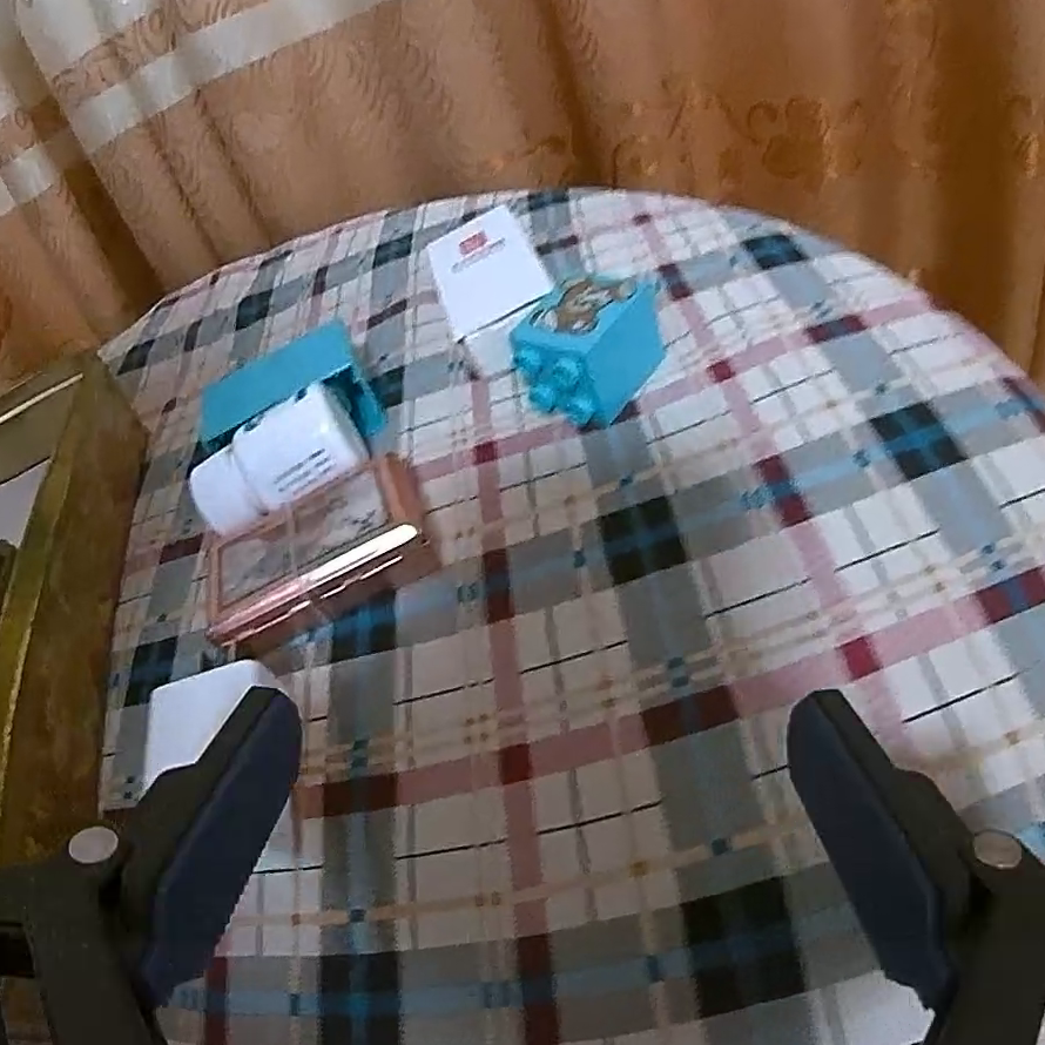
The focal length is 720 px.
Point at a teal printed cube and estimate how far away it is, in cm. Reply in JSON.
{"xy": [588, 341], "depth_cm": 21.2}
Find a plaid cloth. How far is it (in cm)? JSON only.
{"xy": [543, 951], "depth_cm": 12.8}
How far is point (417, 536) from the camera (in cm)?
19.9
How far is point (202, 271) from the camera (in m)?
0.46
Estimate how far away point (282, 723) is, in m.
0.10
